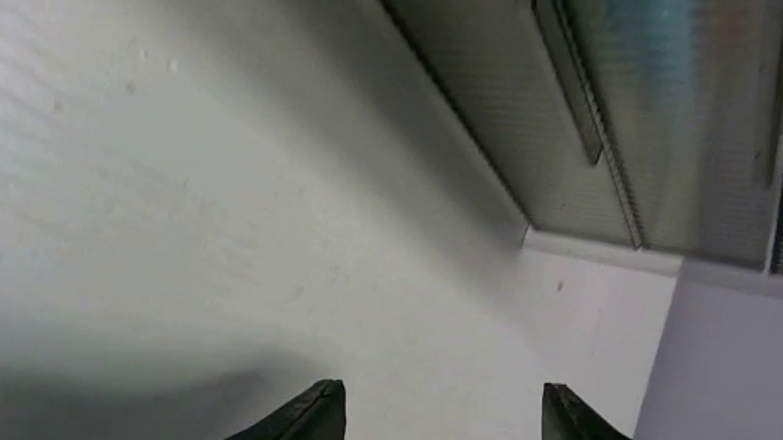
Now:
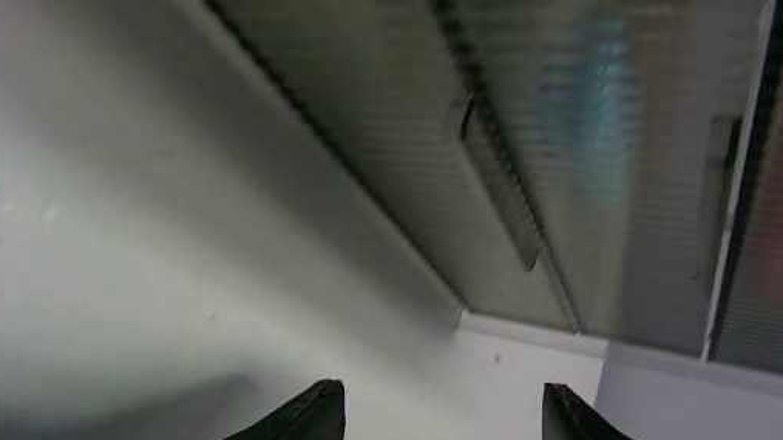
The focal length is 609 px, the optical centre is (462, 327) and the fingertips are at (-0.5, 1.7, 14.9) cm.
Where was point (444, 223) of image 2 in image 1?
[511, 121]
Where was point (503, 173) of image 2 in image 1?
[570, 56]
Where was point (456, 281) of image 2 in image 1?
[521, 194]
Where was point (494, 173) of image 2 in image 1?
[562, 55]
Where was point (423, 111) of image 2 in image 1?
out of view
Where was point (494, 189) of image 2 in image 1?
[561, 72]
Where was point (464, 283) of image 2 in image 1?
[529, 196]
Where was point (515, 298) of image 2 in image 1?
[579, 211]
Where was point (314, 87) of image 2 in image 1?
out of view
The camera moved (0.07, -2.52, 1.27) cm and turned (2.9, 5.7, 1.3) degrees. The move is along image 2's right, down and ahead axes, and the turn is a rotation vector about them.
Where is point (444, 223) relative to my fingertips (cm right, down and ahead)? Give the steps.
In image 1: (511, 121)
Lens distortion: small
With the camera's turn undone = (511, 121) rotated by (-2.9, -5.7, -1.3) degrees = (446, 155)
Shift in y = 155 - 223 = -68 px
Pixels from centre = 155 - 327 = -172 px
Depth = (focal length * move down - pixels from centre * move ahead) / shift = (609 * (-2.52) - (-172) * 1.27) / (-68) = (-1534.68 - (-218.44)) / (-68) = -1316.24 / (-68) = 19.4 cm
Right of the camera = (x - centre x) * depth / focal length = (444 - 462) * 19.4 / 609 = -0.6 cm
Down from the camera = (y - centre y) * depth / focal length = (223 - 327) * 19.4 / 609 = -3.3 cm
Offset = (right, down, depth) - fingertips = (-0.6, -3.3, 19.4) - (-0.5, 1.7, 14.9) = (-0.1, -5.0, 4.5) cm
Is that point where the fingertips would close? no
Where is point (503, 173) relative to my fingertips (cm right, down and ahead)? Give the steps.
In image 1: (570, 56)
Lens distortion: small
With the camera's turn undone = (570, 56) rotated by (-2.9, -5.7, -1.3) degrees = (501, 93)
Shift in y = 93 - 173 = -80 px
Pixels from centre = 93 - 327 = -234 px
Depth = (focal length * move down - pixels from centre * move ahead) / shift = (609 * (-2.52) - (-234) * 1.27) / (-80) = (-1534.68 - (-297.18)) / (-80) = -1237.5 / (-80) = 15.5 cm
Right of the camera = (x - centre x) * depth / focal length = (503 - 462) * 15.5 / 609 = 1.0 cm
Down from the camera = (y - centre y) * depth / focal length = (173 - 327) * 15.5 / 609 = -3.9 cm
Offset = (right, down, depth) - fingertips = (1.0, -3.9, 15.5) - (-0.5, 1.7, 14.9) = (1.5, -5.6, 0.6) cm
Is that point where the fingertips would close? no
